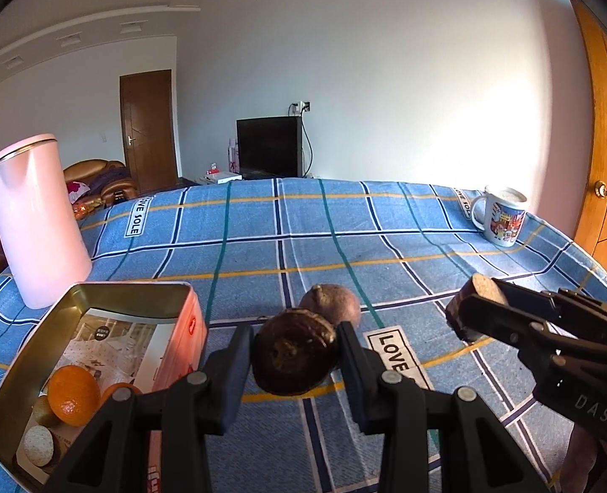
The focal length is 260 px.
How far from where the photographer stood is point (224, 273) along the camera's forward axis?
0.951 feet

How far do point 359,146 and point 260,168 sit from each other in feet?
2.741

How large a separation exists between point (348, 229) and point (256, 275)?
0.555 feet

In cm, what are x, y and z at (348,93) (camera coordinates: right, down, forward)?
(28.1, -93.4, 135.7)

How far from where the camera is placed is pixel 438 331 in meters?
0.209

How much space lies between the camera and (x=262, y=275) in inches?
11.34

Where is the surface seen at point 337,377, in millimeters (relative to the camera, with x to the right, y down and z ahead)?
(26, 96, 170)

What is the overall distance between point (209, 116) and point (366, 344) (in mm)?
3241

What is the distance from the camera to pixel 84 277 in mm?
267

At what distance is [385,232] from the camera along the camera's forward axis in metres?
0.394

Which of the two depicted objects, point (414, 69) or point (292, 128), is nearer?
point (414, 69)

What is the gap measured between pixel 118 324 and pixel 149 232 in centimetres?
19.0

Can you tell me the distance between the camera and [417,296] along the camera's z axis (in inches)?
10.15

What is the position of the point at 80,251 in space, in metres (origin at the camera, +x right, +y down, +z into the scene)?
(-0.317, 0.000, 0.266)

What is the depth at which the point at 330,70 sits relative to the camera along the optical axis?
4.514 ft

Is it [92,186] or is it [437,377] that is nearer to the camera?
[437,377]

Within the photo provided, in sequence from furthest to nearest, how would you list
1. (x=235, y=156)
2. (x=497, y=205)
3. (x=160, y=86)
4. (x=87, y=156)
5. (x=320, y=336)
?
(x=160, y=86) > (x=87, y=156) > (x=235, y=156) > (x=497, y=205) > (x=320, y=336)

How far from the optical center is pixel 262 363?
104 millimetres

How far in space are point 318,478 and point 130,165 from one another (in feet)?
14.817

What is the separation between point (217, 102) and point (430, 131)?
2373mm

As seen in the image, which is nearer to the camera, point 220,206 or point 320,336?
point 320,336

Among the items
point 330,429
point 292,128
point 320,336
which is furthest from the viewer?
point 292,128

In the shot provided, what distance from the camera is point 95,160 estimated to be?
8.562 feet
